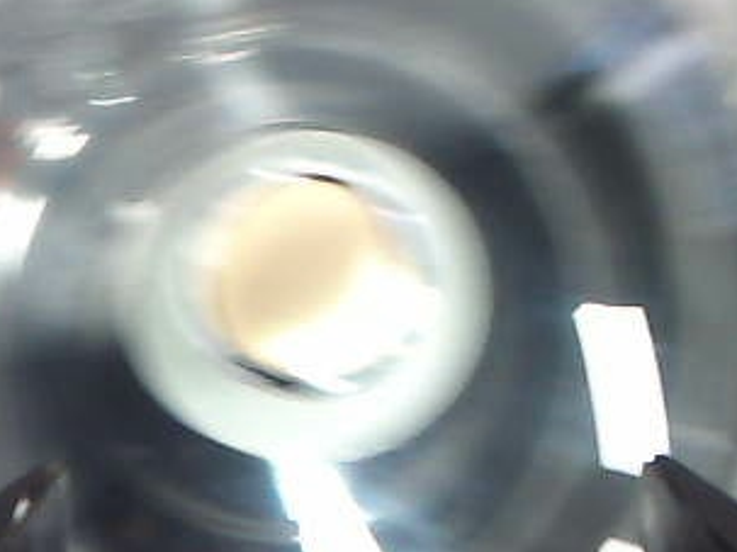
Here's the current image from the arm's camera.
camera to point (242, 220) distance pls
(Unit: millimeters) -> 213 mm
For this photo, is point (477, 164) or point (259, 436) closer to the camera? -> Point (259, 436)
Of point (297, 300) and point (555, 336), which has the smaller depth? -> Point (297, 300)
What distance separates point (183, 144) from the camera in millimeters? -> 366 mm
